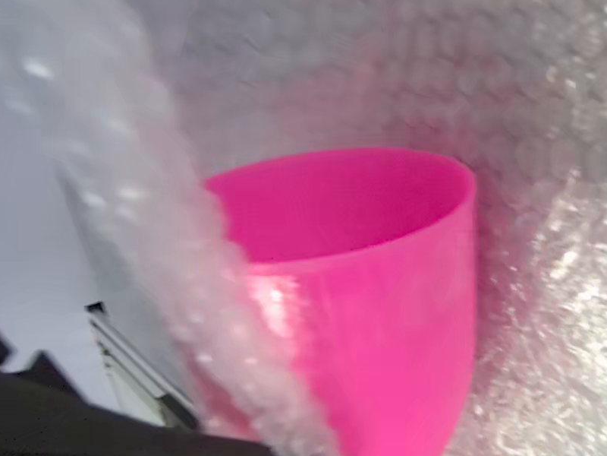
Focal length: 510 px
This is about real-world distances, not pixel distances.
distance from pixel 605,185 to pixel 124,424: 116 mm
pixel 606,159 range from camera: 112 mm
pixel 124,424-to-pixel 67,296 depth gap: 577 mm
pixel 444,128 distance from viewpoint: 154 mm
lens-to-pixel 309,342 distance: 98 mm
pixel 47,276 to pixel 606,159 straight line: 661 mm
